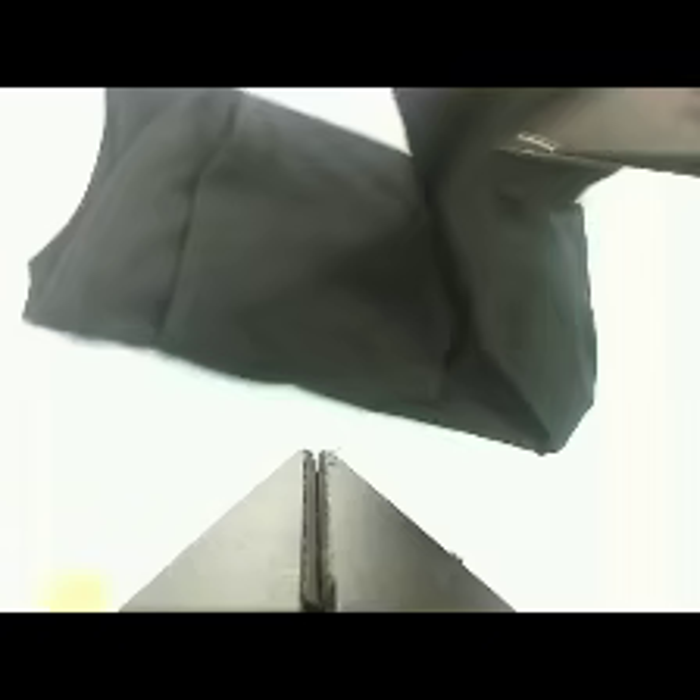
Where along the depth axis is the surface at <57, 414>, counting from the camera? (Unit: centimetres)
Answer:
Maybe 38.8 centimetres.
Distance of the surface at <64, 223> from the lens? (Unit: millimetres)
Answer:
403 millimetres or so.
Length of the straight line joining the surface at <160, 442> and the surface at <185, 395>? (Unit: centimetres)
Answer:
Approximately 2.9 centimetres.
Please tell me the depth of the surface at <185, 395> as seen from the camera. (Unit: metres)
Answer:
I'd estimate 0.414 metres.
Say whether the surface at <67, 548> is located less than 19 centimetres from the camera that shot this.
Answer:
no
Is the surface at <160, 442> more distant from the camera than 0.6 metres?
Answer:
no
